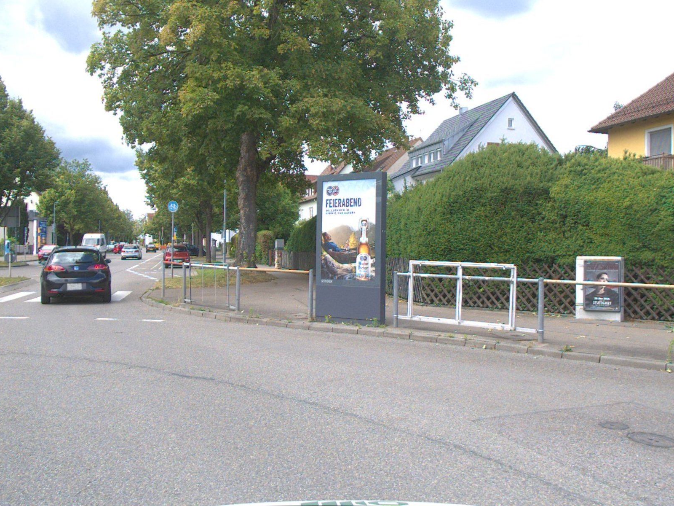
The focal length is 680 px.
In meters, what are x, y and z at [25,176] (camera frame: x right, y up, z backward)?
(-22.67, 5.33, -48.86)

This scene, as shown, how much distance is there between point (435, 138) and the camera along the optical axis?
2197 inches

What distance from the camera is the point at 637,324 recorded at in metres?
11.9

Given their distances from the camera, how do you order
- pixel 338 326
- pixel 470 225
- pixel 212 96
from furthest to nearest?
pixel 212 96, pixel 470 225, pixel 338 326

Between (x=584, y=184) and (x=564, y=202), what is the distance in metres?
0.50

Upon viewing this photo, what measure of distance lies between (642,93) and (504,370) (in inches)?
1073

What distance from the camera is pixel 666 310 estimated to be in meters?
12.4

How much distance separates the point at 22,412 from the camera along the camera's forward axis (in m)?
6.38

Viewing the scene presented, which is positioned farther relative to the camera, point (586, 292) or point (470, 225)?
point (470, 225)

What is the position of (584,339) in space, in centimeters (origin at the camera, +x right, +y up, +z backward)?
(370, -123, -1029)

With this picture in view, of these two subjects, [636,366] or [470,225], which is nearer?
[636,366]

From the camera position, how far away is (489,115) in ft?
166

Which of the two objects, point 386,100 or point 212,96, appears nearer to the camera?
point 212,96

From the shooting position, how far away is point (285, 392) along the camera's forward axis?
7206mm

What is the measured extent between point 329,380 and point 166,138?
20.1 meters

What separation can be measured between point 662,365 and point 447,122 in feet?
175

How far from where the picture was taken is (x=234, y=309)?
1423 cm

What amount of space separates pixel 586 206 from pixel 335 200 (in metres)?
4.77

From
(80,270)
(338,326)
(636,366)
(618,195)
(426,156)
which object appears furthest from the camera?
(426,156)

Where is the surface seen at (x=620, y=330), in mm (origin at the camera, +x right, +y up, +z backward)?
(4564, -1187, -11073)

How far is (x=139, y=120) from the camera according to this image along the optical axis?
25.6m

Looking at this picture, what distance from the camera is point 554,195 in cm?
1333

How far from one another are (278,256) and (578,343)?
94.9 ft
